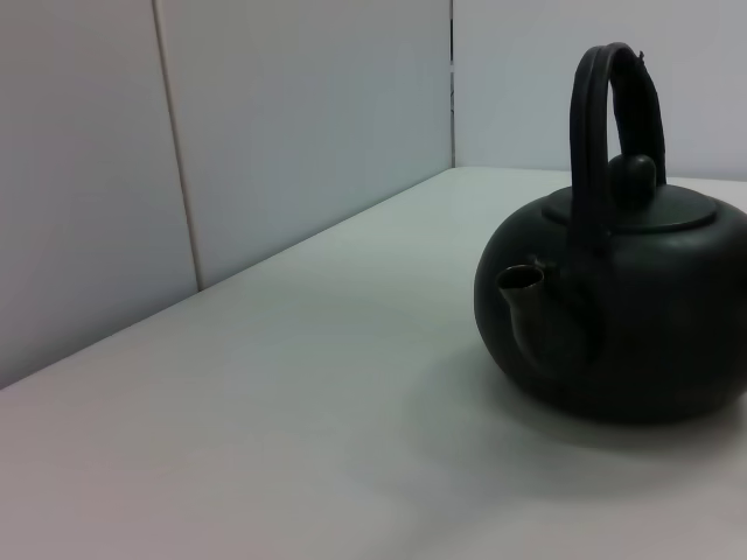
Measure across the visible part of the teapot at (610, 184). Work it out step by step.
True size ≈ 15.8 cm
Endpoints: (610, 44), (610, 420)
Size in the image = 420 − 44 = 376 px
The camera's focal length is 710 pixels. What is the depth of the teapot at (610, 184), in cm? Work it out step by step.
Distance = focal length × true size ÷ size in the image = 710 × 15.8 ÷ 376 = 29.8 cm
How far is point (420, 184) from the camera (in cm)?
75.2
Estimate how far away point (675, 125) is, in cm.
69.1
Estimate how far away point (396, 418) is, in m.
0.330
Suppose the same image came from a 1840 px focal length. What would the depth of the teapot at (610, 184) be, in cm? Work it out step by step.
Distance = focal length × true size ÷ size in the image = 1840 × 15.8 ÷ 376 = 77.3 cm
